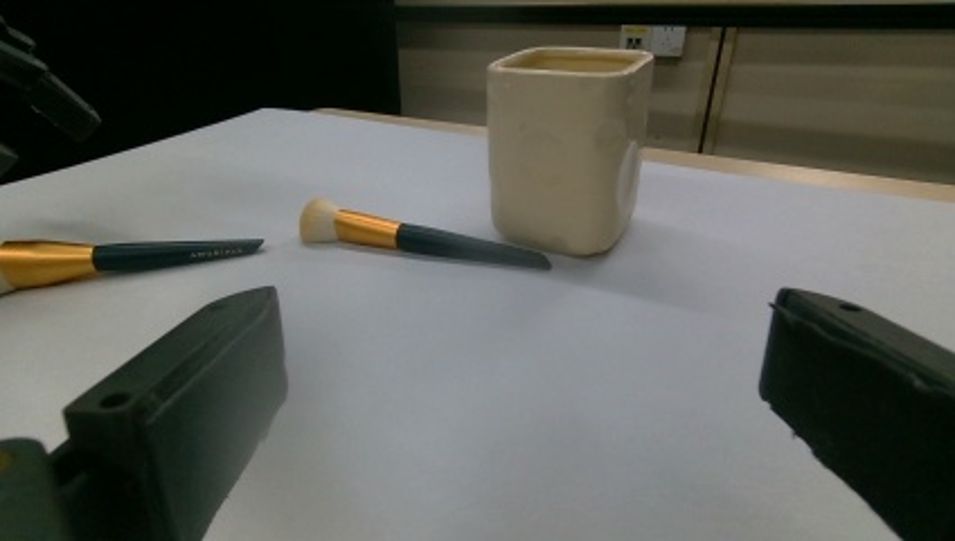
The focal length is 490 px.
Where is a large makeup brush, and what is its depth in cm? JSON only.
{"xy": [329, 224], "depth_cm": 32.4}
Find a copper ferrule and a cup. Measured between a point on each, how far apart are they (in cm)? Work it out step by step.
Copper ferrule: at (41, 264), depth ≈ 29.2 cm
Cup: at (568, 93), depth ≈ 24.9 cm
Offset in the image plane ≈ 32.1 cm
Depth offset = 29.2 - 24.9 = 4.3 cm
Straight-line distance = sqrt(offset in the image plane^2 + depth offset^2) = sqrt(32.1^2 + 4.3^2) = 32.4 cm
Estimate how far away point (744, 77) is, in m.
1.298
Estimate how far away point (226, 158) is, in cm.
49.7
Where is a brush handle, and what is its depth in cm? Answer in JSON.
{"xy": [420, 240], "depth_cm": 30.9}
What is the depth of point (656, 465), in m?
0.177
